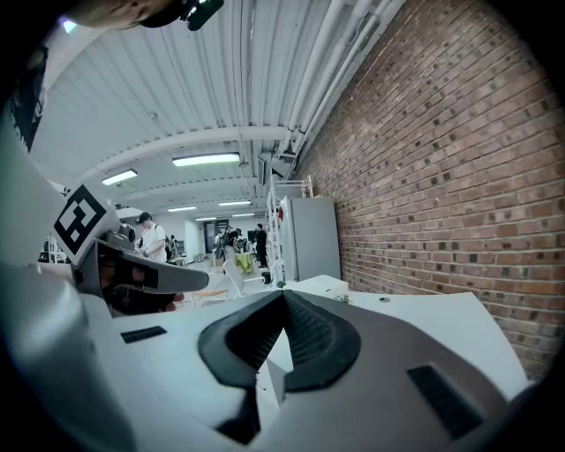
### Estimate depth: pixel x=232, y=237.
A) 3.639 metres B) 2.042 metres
A

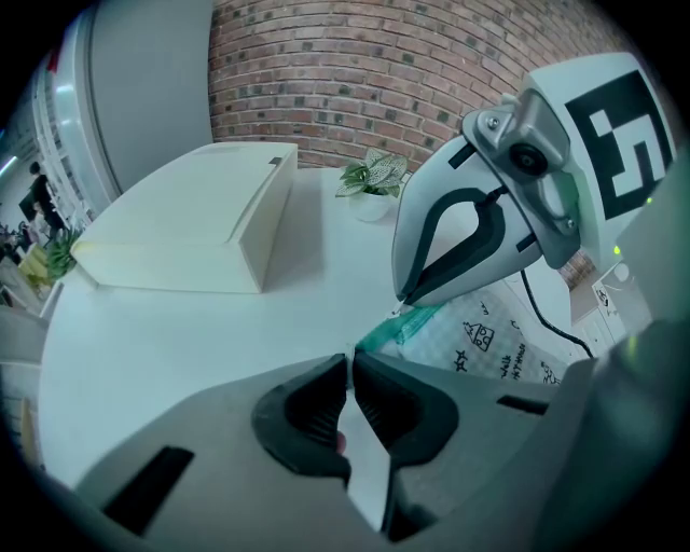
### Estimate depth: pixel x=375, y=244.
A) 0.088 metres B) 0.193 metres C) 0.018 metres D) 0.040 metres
B

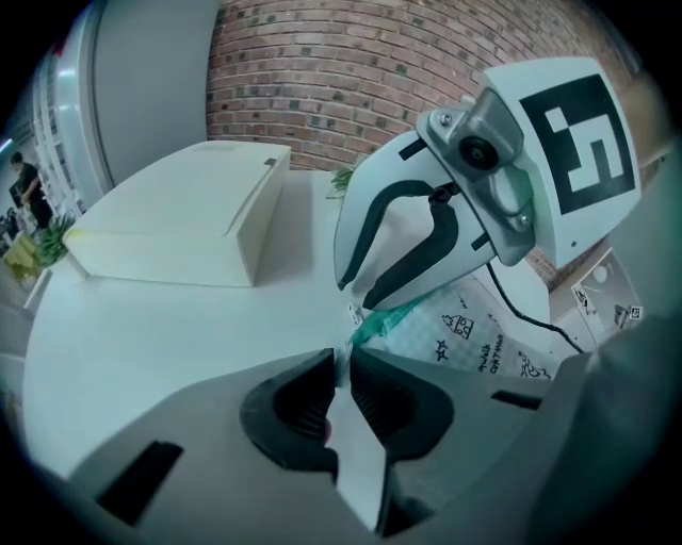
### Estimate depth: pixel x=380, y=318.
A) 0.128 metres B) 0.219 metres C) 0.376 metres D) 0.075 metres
A

